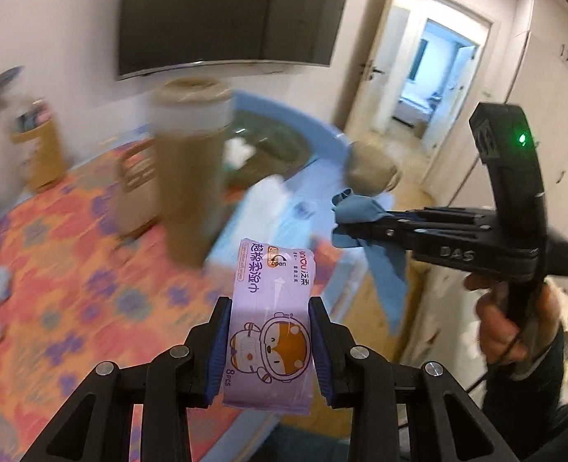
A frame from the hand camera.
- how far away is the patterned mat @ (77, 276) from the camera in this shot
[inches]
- 8.8 in
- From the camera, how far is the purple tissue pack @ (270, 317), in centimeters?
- 10.1 cm
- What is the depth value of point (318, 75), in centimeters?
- 115.8 cm
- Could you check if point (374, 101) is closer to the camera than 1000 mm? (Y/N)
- N
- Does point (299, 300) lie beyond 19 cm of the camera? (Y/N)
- N
